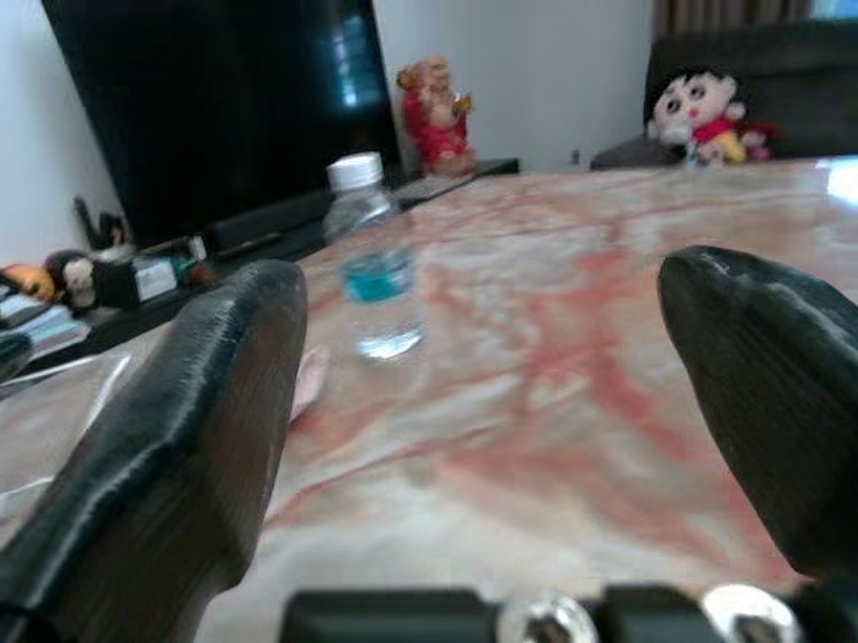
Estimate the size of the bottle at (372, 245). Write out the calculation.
Actual size ≈ 13.9 cm
Edge pixels: (348, 157), (402, 352)
Apparent size = √((402 − 348)² + (352 − 157)²) = 202 px
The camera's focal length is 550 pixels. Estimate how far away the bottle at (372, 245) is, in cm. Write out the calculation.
Distance = focal length × actual size / apparent size = 550 × 13.9 / 202 = 37.8 cm
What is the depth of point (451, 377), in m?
0.352
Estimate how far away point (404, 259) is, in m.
0.377
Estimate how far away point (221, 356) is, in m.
0.064
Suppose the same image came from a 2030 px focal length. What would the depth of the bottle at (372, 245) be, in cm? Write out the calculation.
Distance = focal length × actual size / apparent size = 2030 × 13.9 / 202 = 139.7 cm
